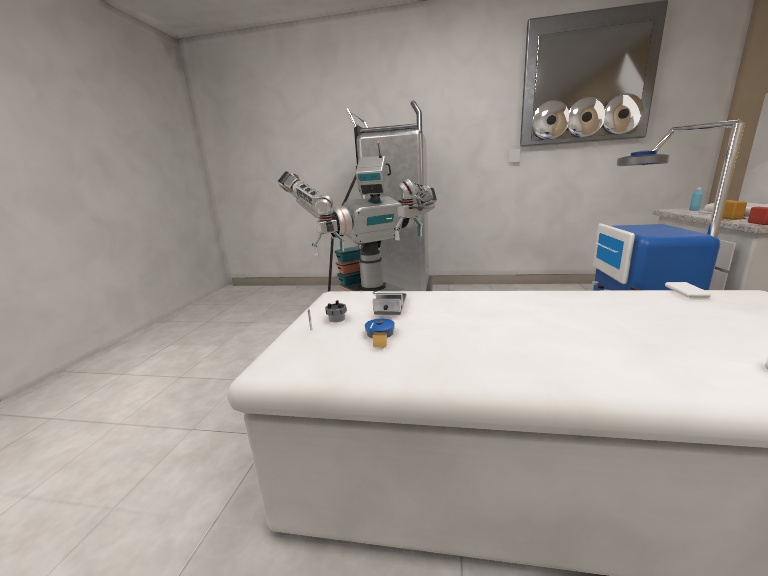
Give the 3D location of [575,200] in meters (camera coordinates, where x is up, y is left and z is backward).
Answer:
(0.973, -2.129, -3.761)

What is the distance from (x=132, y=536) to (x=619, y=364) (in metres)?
1.948

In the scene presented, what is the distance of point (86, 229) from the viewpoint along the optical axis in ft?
9.592

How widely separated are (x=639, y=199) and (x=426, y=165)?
2.332m

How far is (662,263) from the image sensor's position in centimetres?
197.8

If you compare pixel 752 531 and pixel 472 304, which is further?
pixel 472 304

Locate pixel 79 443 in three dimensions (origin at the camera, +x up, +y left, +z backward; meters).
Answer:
(-0.876, 1.714, -1.904)

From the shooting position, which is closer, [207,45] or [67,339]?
[67,339]

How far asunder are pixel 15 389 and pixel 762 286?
5343mm

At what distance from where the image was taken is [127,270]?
330.0 centimetres

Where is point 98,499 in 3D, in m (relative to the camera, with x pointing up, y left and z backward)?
(-0.966, 1.304, -1.545)

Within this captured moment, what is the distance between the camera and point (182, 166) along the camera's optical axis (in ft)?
13.127

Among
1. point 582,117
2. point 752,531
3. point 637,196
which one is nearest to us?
point 752,531

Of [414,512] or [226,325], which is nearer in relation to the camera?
[414,512]

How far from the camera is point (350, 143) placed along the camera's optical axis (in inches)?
156.15

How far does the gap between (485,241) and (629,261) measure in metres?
2.066

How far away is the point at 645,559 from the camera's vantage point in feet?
3.510

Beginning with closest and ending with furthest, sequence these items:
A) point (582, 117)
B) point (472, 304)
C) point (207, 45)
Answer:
point (472, 304) < point (582, 117) < point (207, 45)

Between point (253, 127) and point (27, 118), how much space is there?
202.7 cm

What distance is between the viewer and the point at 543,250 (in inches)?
156.79

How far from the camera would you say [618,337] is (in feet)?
4.104

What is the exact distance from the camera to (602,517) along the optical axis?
3.435 ft

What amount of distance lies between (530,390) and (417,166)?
2.545 metres
